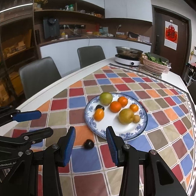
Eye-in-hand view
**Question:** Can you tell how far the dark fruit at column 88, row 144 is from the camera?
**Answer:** about 20.6cm

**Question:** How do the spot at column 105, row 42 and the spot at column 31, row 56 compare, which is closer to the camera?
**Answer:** the spot at column 31, row 56

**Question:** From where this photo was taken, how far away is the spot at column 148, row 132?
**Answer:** about 24.9cm

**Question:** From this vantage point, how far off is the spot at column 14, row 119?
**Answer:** about 11.3cm

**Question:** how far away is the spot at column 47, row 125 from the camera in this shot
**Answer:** about 26.6cm

